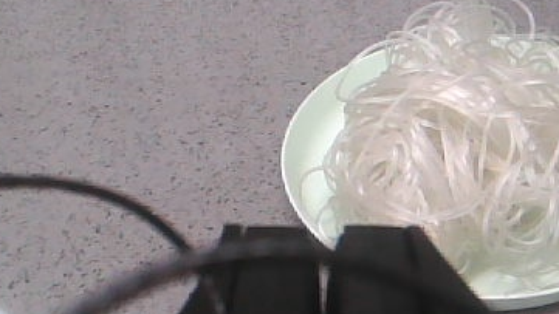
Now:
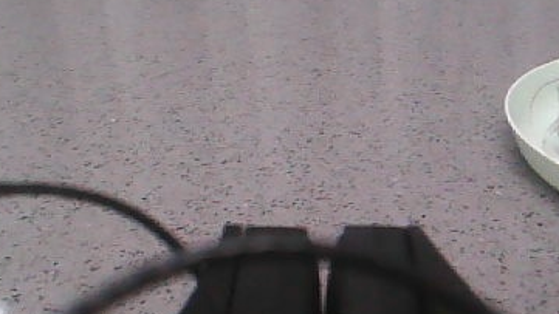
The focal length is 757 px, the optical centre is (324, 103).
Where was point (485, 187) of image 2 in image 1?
hidden
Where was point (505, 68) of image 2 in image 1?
[282, 71]
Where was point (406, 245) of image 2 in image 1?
on the gripper
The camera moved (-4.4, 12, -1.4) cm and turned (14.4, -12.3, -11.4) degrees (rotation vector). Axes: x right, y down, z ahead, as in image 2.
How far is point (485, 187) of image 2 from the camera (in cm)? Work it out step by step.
Same point in image 1: hidden, so can't triangulate
Depth by eye ≈ 32.0 cm
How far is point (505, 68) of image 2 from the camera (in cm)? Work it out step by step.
Same point in image 1: (282, 71)
Lens distortion: small
Corrected for the turn = (282, 71) rotated by (-14.4, 12.3, 11.4) degrees = (434, 272)
Parallax in y = 272 − 68 = 204 px
Pixels from centre = 272 − 103 = 169 px
Depth = (focal length × move down − pixels from centre × move ahead) / parallax = (757 × 12 − 169 × (-1.4)) / 204 = (9084 − (-236.6)) / 204 = 9320.6 / 204 = 45.7 cm
